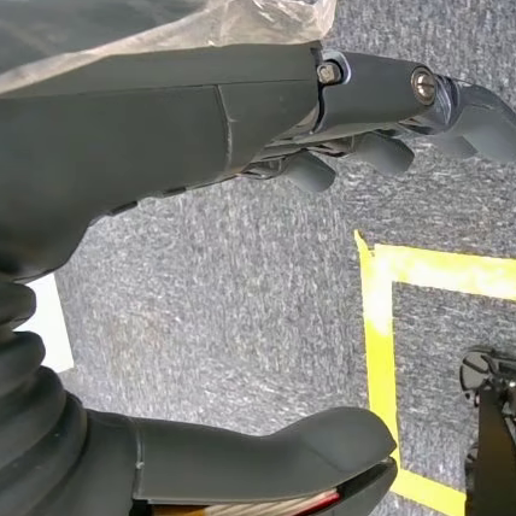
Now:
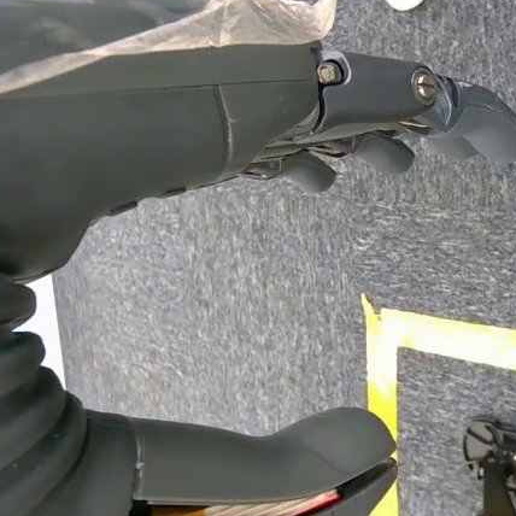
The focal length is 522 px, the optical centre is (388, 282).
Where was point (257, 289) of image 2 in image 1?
[250, 232]
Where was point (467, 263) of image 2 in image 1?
[459, 193]
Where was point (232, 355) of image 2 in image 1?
[228, 298]
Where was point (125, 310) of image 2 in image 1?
[120, 259]
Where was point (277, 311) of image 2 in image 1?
[271, 252]
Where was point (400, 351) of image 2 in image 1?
[395, 286]
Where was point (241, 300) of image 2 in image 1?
[234, 243]
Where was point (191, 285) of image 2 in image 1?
[183, 230]
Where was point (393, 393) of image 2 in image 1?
[389, 328]
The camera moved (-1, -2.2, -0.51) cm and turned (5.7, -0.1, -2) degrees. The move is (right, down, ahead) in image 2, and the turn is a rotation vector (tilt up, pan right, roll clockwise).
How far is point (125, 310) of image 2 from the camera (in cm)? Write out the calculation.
In image 1: (120, 259)
Lens distortion: small
Corrected for the turn = (120, 259) rotated by (-5.7, 0.1, 2) degrees = (121, 302)
Shift in y = 302 − 310 = -8 px, too small to triangulate
Depth by eye ≈ 144.1 cm
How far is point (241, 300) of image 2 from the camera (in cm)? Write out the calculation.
In image 1: (234, 243)
Lens distortion: small
Corrected for the turn = (234, 243) rotated by (-5.7, 0.1, 2) degrees = (236, 290)
Shift in y = 290 − 300 = -10 px
Pixels from centre = 290 − 282 = 8 px
Depth = (focal length × move down − pixels from centre × move ahead) / shift = (522 × (-2.2) − 8 × (-0.51)) / (-10) = (-1148.4 − (-4.08)) / (-10) = -1144.32 / (-10) = 114.4 cm
